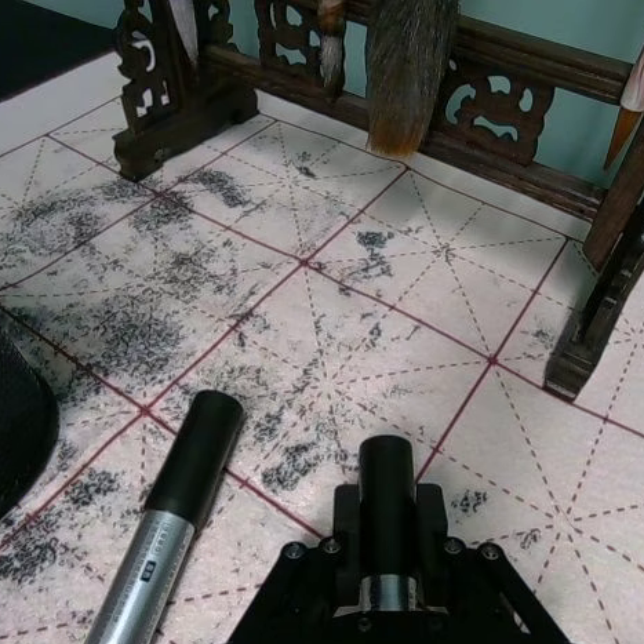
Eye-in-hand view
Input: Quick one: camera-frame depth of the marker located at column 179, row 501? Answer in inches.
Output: The z-distance from the camera to the marker located at column 179, row 501 is 6.6 inches.
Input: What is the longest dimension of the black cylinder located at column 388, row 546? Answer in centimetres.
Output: The real-world length of the black cylinder located at column 388, row 546 comes to approximately 3.8 centimetres.
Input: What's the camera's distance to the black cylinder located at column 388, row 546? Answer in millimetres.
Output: Relative to the camera, the black cylinder located at column 388, row 546 sits at a depth of 142 millimetres.
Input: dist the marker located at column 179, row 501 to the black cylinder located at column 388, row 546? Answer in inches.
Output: The vector from the marker located at column 179, row 501 to the black cylinder located at column 388, row 546 has a length of 2.7 inches.
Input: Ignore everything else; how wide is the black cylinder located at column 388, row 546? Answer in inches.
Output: The black cylinder located at column 388, row 546 measures 0.6 inches across.
